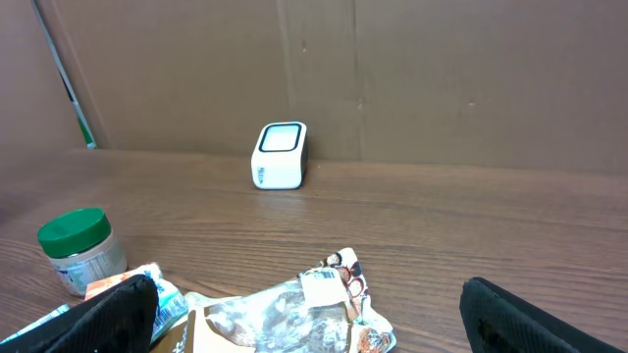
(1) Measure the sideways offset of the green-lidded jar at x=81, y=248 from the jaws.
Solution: For the green-lidded jar at x=81, y=248: 25.1 centimetres left.
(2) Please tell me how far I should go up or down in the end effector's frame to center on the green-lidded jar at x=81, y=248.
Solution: Move 14.4 centimetres down.
